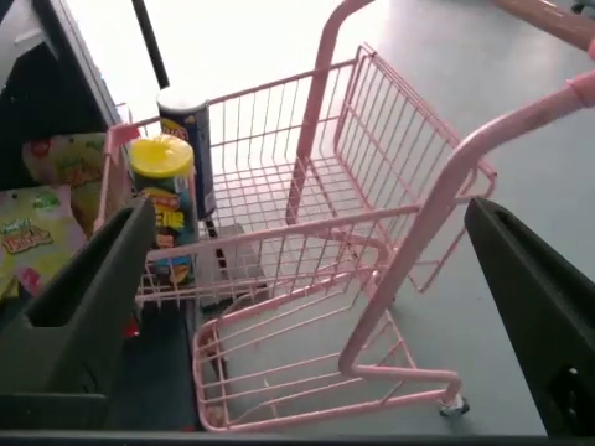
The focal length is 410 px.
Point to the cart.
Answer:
(465,186)

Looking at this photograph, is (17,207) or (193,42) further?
(193,42)

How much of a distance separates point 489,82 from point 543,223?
1.045 m

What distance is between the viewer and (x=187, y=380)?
958mm

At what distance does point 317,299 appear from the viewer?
1.206 m

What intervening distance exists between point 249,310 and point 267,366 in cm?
15.5

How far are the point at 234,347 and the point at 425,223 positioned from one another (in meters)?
0.827

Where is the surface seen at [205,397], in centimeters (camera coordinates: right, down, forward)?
(-22.2, 42.0, 97.0)

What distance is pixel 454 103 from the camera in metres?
2.045

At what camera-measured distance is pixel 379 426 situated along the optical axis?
0.988m

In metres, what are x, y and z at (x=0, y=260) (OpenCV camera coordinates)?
(-0.457, 0.058, 0.606)

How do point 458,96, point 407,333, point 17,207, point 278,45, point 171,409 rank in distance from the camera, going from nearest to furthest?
point 17,207, point 171,409, point 407,333, point 458,96, point 278,45

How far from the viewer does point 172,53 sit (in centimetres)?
251.7

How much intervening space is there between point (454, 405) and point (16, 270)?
92.8 centimetres

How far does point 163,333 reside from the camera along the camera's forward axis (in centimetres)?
103.8

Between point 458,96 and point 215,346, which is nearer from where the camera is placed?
point 215,346

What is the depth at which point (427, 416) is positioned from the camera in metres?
1.005

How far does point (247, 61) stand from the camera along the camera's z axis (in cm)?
245.9

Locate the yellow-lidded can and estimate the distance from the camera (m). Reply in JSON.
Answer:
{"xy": [165, 198], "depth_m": 0.449}
